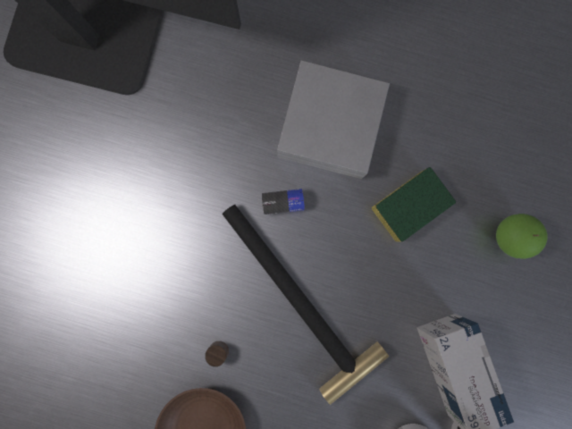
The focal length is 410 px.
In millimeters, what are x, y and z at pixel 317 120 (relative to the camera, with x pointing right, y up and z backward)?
(46, 136, -589)

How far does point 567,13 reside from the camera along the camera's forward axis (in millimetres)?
655

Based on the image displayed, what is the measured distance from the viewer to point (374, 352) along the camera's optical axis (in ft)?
1.936

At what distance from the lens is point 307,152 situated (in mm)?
586

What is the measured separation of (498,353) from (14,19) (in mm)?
904

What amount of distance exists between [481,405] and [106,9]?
0.793m

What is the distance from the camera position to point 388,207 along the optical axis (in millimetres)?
596

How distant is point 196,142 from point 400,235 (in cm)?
34.2

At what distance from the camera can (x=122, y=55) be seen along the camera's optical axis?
0.639 m

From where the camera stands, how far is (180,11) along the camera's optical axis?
1.657ft

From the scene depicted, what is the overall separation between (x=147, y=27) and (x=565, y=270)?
0.752 meters

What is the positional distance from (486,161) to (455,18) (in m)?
0.238

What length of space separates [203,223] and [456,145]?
1.359 ft

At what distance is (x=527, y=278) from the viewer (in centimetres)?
62.2

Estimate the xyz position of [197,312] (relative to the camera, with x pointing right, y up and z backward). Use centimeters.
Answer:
(-13.4, -14.7, -61.9)

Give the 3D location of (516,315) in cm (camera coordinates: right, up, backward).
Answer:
(35.3, -15.4, -61.8)

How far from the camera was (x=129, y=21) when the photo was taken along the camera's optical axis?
0.643 metres

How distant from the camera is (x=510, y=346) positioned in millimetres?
615
